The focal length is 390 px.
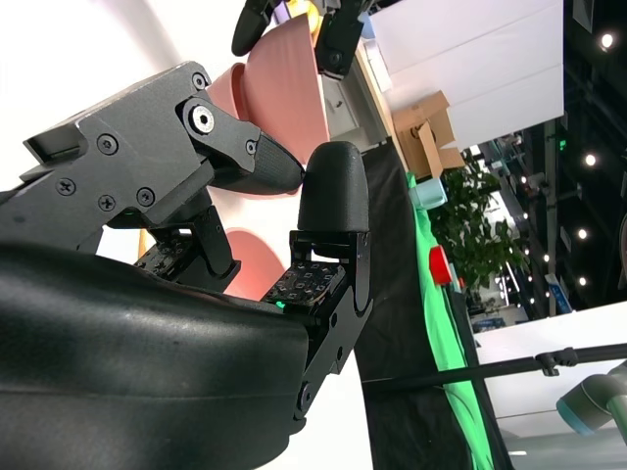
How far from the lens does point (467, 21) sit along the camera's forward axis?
1894 millimetres

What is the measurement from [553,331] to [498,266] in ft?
6.76

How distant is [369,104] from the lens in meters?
1.95

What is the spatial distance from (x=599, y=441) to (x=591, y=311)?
0.52 metres

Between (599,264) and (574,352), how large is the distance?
5.21 meters

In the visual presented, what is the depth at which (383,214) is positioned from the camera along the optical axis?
1.05m

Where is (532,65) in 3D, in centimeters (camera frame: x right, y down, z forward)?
(117.3, -93.6, 207.1)

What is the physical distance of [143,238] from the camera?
250 mm

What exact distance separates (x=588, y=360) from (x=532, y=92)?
2042 mm

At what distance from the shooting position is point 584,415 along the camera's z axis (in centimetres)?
109.4

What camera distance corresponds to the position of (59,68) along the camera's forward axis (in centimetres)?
22.6

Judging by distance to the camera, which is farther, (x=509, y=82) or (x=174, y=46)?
(x=509, y=82)

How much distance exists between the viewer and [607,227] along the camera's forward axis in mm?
4380

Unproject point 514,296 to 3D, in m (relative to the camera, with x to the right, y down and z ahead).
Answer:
(2.409, 0.713, 4.656)

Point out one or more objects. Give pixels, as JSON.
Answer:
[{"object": "side bowl", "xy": [250, 267]}]

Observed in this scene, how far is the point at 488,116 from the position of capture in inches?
90.21

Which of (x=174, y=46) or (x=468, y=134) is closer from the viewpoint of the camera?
(x=174, y=46)

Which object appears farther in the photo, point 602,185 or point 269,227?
point 602,185
